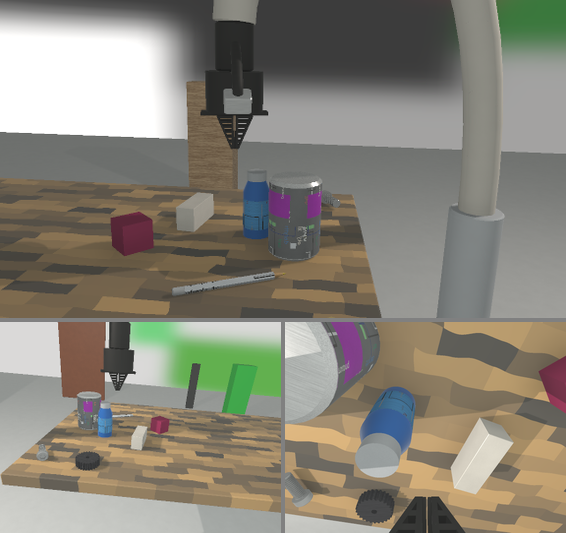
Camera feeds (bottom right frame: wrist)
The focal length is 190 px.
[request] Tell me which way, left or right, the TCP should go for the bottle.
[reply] left
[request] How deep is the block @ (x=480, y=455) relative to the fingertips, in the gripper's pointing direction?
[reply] 10.1 cm
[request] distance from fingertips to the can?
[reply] 8.3 cm
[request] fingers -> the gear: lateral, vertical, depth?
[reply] left by 7.5 cm / down by 15.6 cm / forward by 12.3 cm
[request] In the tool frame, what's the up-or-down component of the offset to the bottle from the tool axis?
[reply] up by 1.0 cm
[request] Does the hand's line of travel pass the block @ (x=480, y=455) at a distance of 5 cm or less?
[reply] no
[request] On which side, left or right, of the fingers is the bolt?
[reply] left
